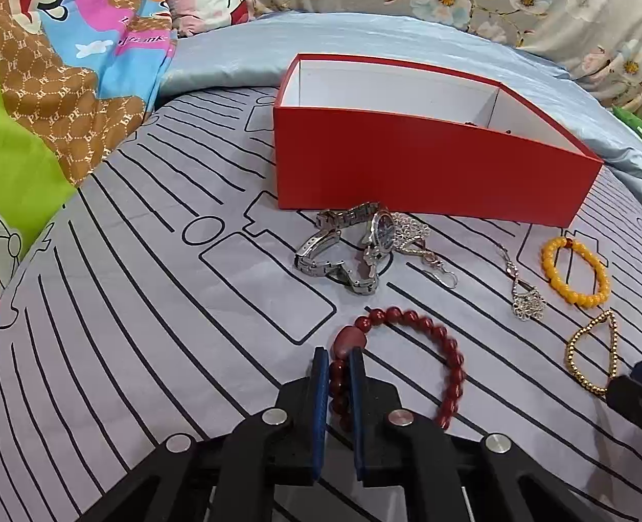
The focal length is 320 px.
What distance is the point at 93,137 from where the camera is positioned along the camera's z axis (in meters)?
0.296

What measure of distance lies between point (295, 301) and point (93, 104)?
15.18 inches

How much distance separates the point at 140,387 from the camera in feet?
0.368

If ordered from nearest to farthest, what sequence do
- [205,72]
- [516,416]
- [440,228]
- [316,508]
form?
[316,508], [516,416], [440,228], [205,72]

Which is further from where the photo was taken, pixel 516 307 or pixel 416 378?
pixel 516 307

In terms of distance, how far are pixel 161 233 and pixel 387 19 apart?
41.76 inches

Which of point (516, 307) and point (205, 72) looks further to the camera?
point (205, 72)

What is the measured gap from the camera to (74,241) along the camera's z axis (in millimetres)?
168

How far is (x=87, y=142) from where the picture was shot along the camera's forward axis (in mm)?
291

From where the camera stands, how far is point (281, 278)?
15.5cm

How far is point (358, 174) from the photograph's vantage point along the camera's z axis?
0.172m

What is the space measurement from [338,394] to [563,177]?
19.7cm

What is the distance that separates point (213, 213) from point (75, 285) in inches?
3.92

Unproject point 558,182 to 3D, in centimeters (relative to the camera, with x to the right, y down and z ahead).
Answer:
(16.1, -5.6, 16.5)

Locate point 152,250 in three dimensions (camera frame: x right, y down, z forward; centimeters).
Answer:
(-9.8, -0.7, 16.5)

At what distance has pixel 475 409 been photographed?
112mm

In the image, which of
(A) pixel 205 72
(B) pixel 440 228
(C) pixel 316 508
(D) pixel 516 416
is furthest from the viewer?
(A) pixel 205 72

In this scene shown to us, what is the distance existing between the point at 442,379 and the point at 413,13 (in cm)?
120.1

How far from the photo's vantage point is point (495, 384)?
11.9 centimetres

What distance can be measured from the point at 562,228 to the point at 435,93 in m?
0.194

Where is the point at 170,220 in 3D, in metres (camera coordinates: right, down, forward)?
(-0.095, -0.026, 0.182)

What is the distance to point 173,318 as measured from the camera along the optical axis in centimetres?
13.7

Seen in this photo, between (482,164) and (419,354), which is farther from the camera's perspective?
(482,164)
